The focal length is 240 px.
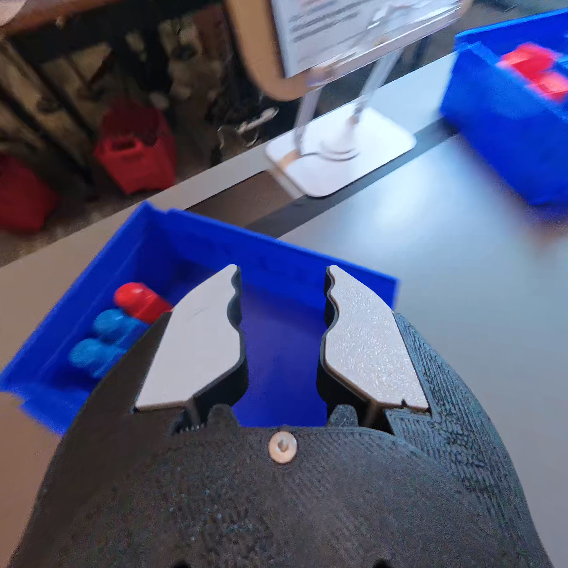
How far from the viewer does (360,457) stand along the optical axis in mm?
49

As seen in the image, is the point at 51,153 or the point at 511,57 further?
the point at 51,153

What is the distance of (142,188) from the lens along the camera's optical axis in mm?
1403

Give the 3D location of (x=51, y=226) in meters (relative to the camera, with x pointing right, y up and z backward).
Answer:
(-1.350, 0.333, -1.387)

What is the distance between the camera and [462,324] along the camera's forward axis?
28.8 centimetres

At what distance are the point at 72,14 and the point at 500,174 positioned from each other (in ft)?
4.750

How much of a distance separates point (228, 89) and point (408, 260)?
188.4cm

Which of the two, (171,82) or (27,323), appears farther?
(171,82)

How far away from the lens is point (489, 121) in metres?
0.371

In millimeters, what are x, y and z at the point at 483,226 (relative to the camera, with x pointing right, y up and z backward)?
(288, 83, -344)

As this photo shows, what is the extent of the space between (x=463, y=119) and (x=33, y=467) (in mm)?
770

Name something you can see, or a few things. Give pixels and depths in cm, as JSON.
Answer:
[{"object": "larger bin", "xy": [491, 123], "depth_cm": 36.8}, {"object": "red block", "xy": [138, 299], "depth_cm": 25.0}, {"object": "small blue bin", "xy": [276, 255], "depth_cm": 25.0}]

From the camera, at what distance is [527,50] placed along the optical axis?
394 mm

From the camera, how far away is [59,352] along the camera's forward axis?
0.229 m

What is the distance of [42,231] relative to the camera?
1.374 m

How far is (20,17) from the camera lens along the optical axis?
80.8cm

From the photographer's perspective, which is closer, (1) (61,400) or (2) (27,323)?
(1) (61,400)

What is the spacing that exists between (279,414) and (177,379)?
226mm
